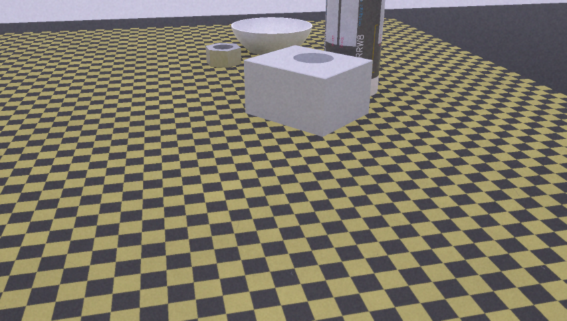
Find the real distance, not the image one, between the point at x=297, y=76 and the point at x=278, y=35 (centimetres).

approx. 19.3 centimeters

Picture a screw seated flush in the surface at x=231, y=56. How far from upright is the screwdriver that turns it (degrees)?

approx. 90°

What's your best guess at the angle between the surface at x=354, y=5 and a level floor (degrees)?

approx. 90°

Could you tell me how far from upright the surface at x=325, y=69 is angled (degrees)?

approx. 90°

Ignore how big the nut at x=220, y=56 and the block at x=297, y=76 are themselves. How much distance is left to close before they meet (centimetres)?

approx. 10.3 centimeters

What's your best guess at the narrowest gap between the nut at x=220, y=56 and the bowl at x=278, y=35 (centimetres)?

approx. 1.5 centimeters

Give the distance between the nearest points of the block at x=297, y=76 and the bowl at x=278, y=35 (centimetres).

approx. 11.3 centimeters

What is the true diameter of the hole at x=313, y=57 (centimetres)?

approx. 3.1 centimeters

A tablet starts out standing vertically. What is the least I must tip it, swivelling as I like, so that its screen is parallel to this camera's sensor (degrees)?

approx. 26°

